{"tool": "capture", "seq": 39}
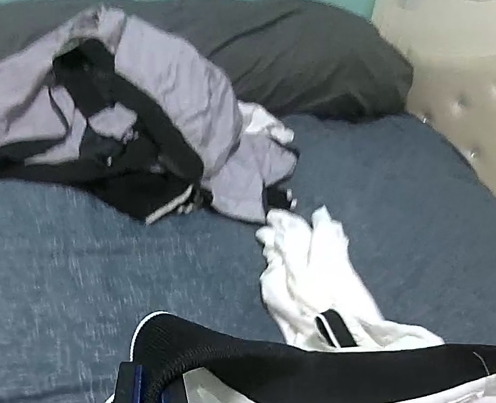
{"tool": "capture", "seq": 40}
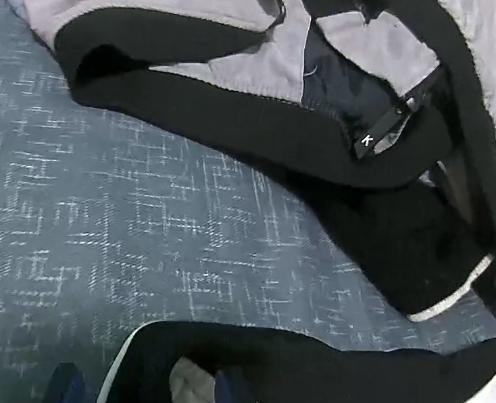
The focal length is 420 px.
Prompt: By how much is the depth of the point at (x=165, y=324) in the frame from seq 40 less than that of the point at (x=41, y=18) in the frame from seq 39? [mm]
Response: 566 millimeters.

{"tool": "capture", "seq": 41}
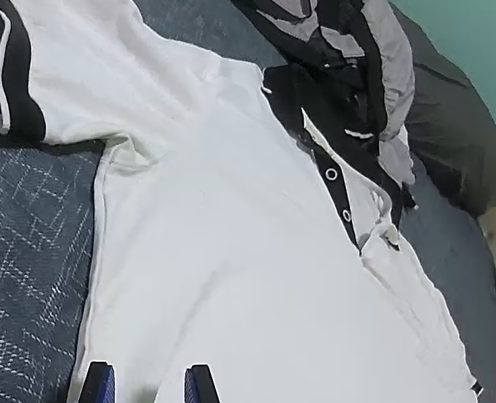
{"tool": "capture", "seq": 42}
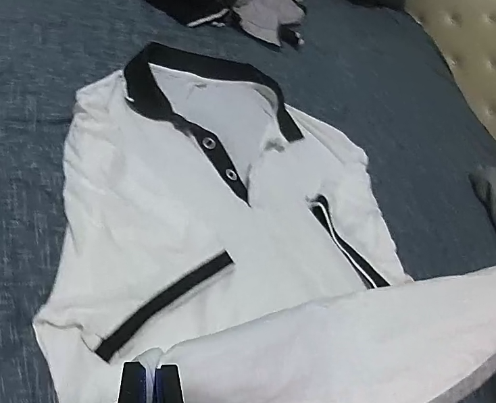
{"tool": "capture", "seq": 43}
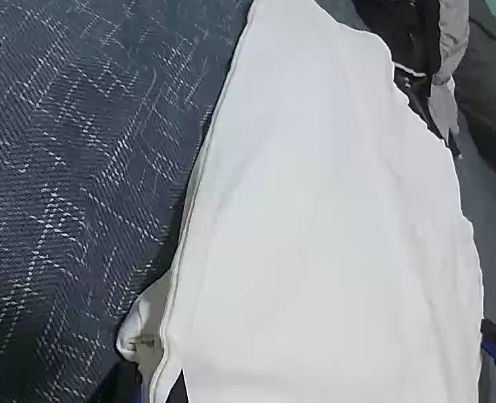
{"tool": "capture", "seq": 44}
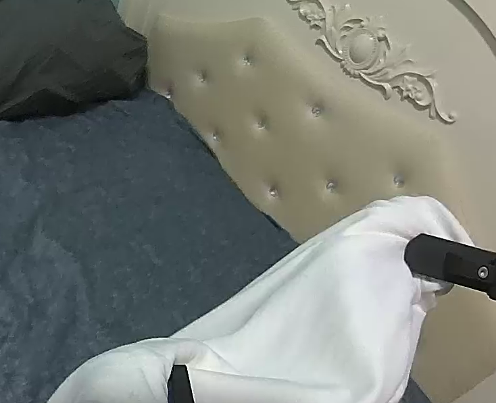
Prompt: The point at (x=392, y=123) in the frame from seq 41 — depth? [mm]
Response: 667 millimeters.

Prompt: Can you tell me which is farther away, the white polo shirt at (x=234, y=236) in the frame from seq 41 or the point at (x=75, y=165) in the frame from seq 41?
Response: The white polo shirt at (x=234, y=236) in the frame from seq 41.

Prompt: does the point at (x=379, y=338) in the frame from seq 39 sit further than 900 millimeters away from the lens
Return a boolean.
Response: False

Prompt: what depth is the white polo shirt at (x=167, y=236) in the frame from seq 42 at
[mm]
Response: 370 millimeters.

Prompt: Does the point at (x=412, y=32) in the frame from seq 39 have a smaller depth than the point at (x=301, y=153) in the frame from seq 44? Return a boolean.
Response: False

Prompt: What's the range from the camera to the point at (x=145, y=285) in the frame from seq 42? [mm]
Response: 337 millimeters.

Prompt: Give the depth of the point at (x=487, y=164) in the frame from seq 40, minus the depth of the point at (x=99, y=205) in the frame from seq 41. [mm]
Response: 83 millimeters.

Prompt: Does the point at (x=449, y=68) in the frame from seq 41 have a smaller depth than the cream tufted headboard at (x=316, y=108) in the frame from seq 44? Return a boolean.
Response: False

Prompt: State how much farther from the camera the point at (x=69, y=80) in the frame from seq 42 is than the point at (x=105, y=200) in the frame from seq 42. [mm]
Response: 67 millimeters.

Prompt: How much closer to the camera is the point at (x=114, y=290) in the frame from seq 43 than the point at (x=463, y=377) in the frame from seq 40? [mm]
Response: 80 millimeters.

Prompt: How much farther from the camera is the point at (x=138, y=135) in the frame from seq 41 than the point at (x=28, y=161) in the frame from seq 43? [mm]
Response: 92 millimeters.

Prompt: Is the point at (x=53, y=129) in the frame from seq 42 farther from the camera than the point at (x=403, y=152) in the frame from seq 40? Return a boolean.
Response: True

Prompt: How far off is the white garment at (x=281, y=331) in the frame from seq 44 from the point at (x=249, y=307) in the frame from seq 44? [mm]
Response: 17 millimeters.

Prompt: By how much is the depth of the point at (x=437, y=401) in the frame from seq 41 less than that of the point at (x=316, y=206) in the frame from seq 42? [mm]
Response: 112 millimeters.

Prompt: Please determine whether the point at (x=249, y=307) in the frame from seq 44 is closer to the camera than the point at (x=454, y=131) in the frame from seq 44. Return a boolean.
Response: True

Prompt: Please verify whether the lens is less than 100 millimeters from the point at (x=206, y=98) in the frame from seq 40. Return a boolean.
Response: False

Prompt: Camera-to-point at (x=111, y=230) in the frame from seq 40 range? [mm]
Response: 165 millimeters.

